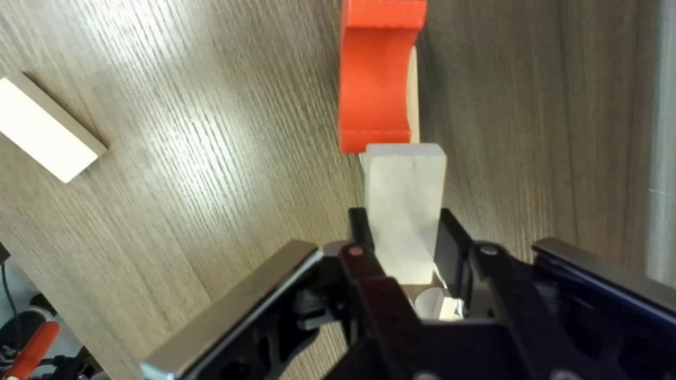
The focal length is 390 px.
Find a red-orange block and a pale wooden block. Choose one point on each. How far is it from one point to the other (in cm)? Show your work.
Red-orange block: pixel (369, 85), depth ≈ 16.7 cm
Pale wooden block: pixel (406, 196), depth ≈ 15.4 cm
Offset across the image ≈ 5.0 cm
Depth offset = 16.7 − 15.4 = 1.3 cm
Total distance = √(offset across the image² + depth offset²) = √(5.0² + 1.3²) = 5.2 cm
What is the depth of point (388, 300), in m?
0.093
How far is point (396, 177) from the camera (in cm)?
15.1
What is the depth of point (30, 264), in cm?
26.5
